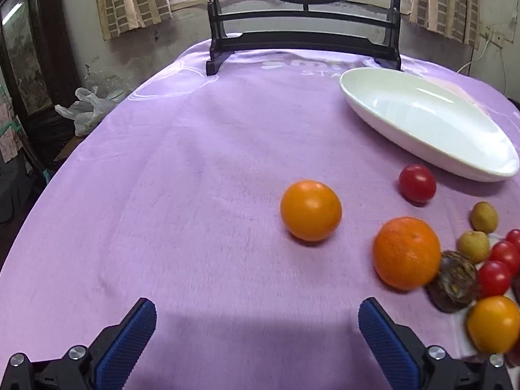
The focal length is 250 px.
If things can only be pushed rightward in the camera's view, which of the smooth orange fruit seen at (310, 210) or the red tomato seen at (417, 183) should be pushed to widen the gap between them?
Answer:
The red tomato
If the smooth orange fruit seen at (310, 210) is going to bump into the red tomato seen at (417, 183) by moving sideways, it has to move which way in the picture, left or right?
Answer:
Right
